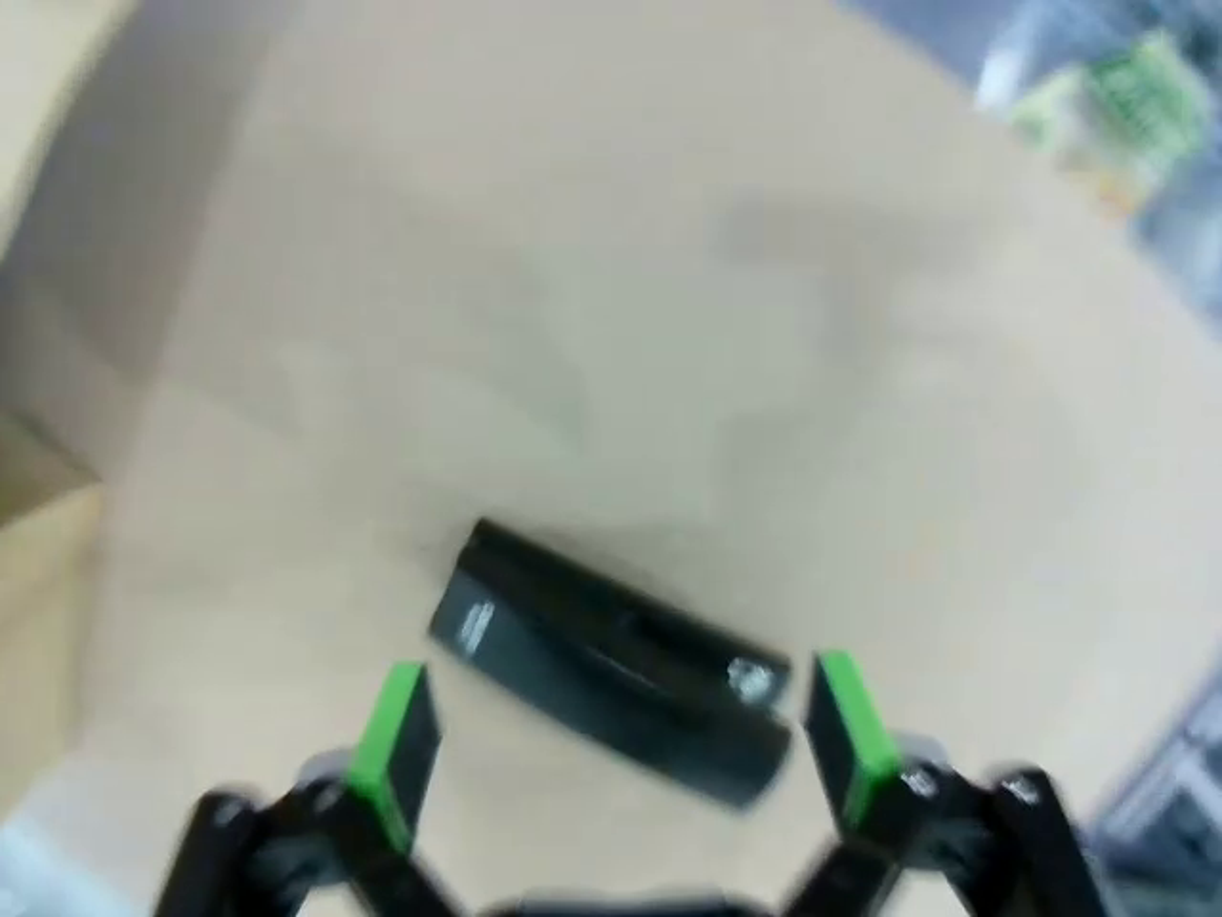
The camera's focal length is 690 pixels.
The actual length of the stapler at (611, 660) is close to 11 cm.
